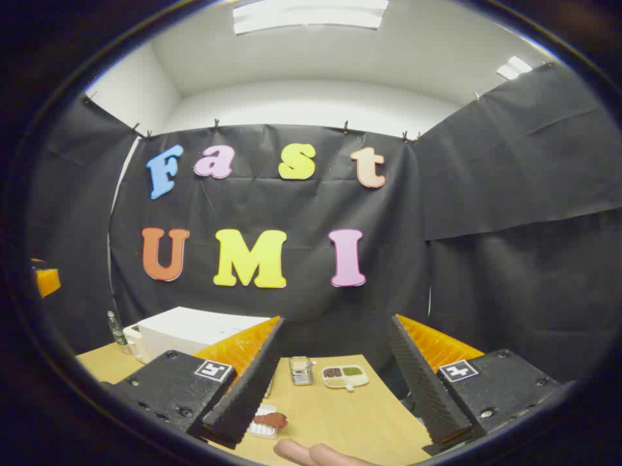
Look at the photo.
Operator: Depth ordering question: the point at (162, 298) in front of the point at (398, 139) relative to the camera?
Robot: Yes
Operator: Which object has the greater depth, the point at (358, 254) or the point at (376, 386)?
Robot: The point at (358, 254)
Operator: camera to the point at (412, 156) distance pls
Robot: 106.4 cm
Operator: what depth is the point at (396, 132) at
Robot: 117.2 cm
Operator: Estimate the real-world distance between the point at (308, 288) and the point at (396, 132).
Robot: 124.2 cm
Operator: How much distance lies between the point at (398, 139) and the point at (162, 298), point to point?
Robot: 168.5 cm
Operator: How far back from the lens is the point at (308, 288)?
Robot: 90.5 cm
Operator: I'd like to know the distance between the point at (412, 156) and the point at (376, 386).
Robot: 131.0 cm
